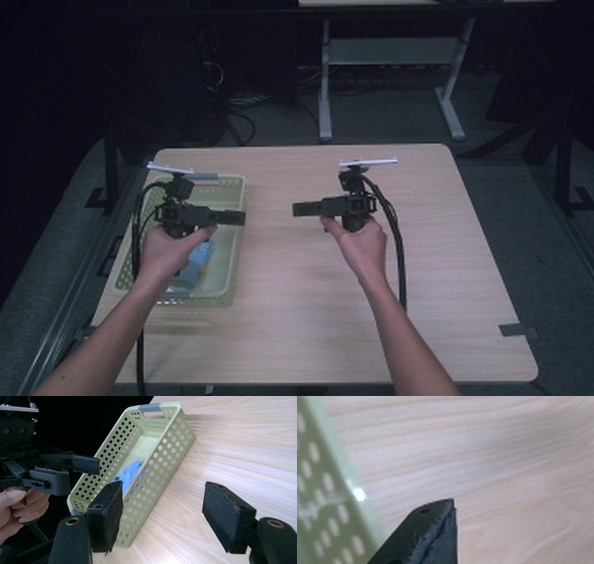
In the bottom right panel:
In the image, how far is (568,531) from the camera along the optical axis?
0.32 m

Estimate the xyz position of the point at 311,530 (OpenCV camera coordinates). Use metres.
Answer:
(-0.066, 0.026, 0.211)

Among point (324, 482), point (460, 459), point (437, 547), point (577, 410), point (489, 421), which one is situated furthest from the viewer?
point (577, 410)

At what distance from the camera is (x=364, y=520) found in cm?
16.2

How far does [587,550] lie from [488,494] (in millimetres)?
105

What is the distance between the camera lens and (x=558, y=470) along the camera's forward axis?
342 mm

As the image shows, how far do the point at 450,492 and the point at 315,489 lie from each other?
11.1cm

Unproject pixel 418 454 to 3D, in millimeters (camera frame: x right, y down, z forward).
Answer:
(-18, -18, 287)

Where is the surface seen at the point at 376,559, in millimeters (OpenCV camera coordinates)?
(-12, 15, 74)

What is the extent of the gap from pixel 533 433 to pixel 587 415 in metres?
0.09

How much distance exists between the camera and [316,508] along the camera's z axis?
0.20m

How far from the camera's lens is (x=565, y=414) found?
15.11 inches

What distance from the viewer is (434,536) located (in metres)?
0.09

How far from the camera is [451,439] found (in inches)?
12.06

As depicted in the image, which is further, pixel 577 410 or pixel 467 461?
pixel 577 410

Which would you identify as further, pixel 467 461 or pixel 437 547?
pixel 467 461

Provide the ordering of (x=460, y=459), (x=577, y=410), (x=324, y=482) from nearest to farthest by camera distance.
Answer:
1. (x=324, y=482)
2. (x=460, y=459)
3. (x=577, y=410)

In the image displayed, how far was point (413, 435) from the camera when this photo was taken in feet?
0.96

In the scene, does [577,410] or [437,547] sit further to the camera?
[577,410]

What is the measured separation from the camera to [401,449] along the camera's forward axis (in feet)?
0.93

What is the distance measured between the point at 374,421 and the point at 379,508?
0.216ft

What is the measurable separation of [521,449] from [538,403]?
66 mm

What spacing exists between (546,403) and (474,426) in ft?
0.33
